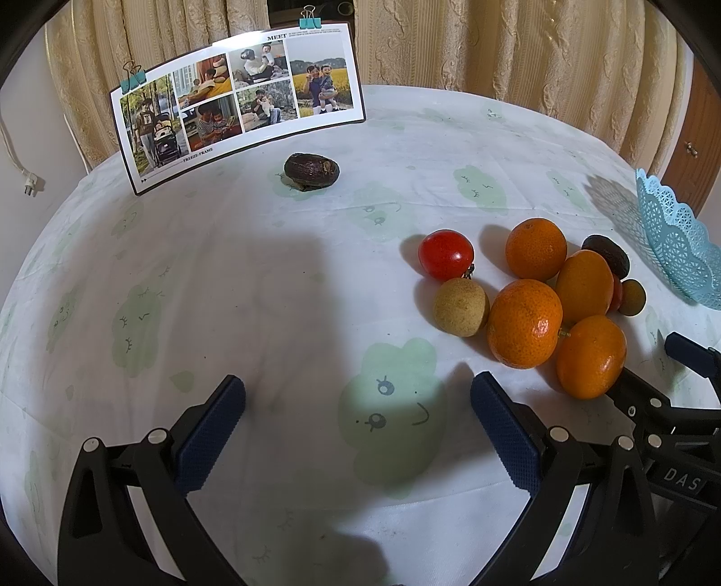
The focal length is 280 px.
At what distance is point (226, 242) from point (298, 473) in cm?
14.8

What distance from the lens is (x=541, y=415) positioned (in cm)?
10.0

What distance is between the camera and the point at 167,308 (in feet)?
0.460

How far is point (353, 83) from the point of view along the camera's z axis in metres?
0.265

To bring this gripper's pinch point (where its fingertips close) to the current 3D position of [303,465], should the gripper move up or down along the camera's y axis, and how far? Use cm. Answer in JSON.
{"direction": "down", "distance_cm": 3.2}

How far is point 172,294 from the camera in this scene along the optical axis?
14.6 centimetres

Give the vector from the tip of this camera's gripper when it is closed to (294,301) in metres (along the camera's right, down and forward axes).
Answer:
(-0.032, -0.033, 0.010)

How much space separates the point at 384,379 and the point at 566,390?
0.091 metres

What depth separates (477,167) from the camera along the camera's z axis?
22.7cm

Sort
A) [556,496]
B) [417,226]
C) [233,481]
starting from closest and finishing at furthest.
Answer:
[556,496] → [233,481] → [417,226]

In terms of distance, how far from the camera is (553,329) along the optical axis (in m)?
0.093

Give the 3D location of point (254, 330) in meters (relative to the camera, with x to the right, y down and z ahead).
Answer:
(-0.051, 0.016, 0.131)

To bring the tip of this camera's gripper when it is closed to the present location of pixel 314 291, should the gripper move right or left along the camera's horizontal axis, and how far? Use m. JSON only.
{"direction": "left", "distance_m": 0.022}

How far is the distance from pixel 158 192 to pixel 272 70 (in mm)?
186

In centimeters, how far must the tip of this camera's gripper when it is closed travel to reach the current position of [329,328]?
2.4

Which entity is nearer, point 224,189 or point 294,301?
point 294,301

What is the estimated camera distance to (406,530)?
0.077m

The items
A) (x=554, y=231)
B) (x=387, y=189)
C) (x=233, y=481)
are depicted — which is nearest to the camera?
(x=233, y=481)

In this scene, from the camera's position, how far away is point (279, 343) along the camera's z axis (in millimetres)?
127

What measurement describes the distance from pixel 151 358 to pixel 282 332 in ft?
0.265

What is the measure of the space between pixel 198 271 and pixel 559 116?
99.8cm

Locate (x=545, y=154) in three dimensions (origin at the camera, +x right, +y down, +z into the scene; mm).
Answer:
(248, -189, 267)

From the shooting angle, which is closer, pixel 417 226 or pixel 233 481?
pixel 233 481

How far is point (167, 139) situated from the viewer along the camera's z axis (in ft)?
0.712

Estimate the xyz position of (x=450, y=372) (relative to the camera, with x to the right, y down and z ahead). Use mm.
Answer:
(42, 33, 116)

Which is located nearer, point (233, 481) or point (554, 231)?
point (233, 481)

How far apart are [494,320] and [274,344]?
0.325ft
